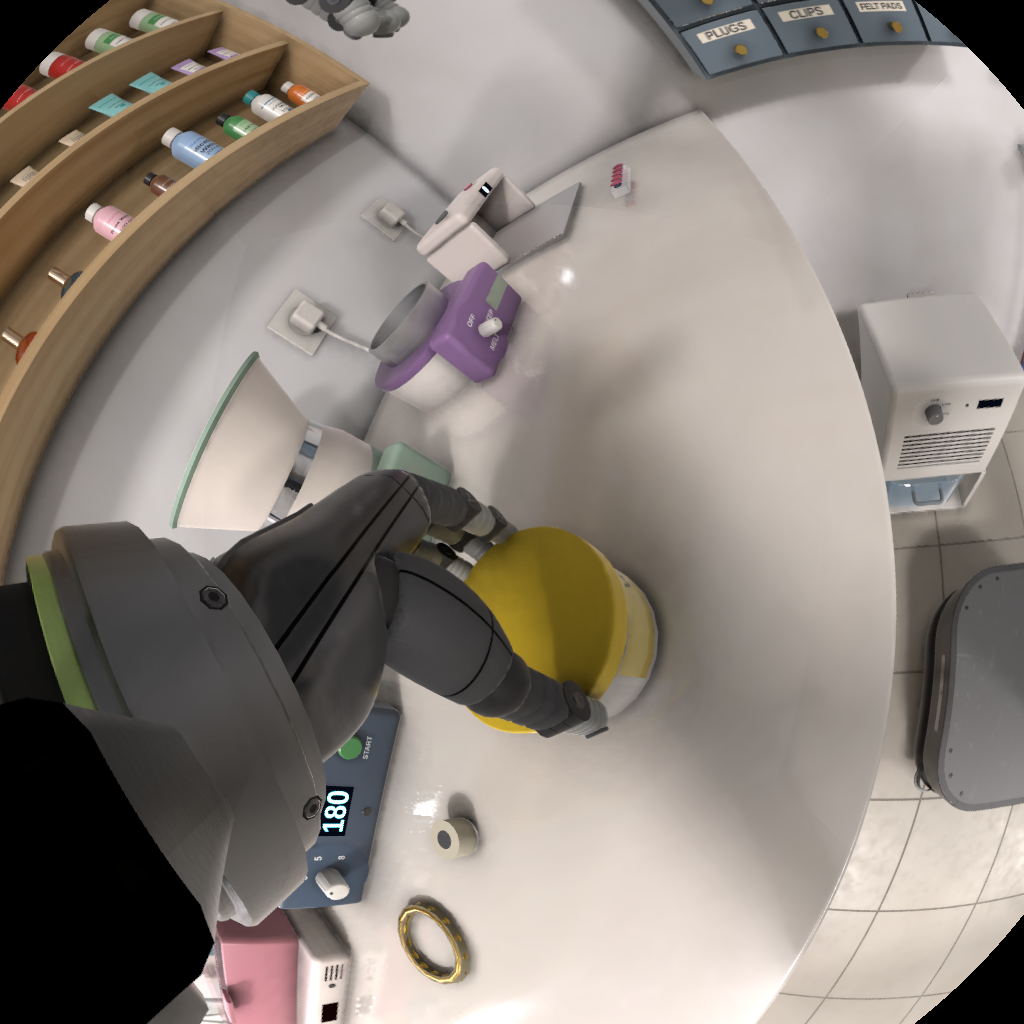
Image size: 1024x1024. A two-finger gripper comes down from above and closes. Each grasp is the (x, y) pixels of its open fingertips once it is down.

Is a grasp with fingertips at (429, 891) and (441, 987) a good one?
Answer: Yes

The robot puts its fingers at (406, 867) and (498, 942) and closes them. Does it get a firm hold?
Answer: No

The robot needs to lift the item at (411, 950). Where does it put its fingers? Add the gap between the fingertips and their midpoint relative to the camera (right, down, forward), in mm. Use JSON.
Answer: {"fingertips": [[408, 890], [465, 993]], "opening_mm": 87, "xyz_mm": [-50, 277, 138]}

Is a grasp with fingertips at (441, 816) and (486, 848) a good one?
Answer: Yes

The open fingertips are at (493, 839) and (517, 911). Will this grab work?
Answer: No

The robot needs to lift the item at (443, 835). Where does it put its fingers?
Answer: [[451, 801], [471, 871]]

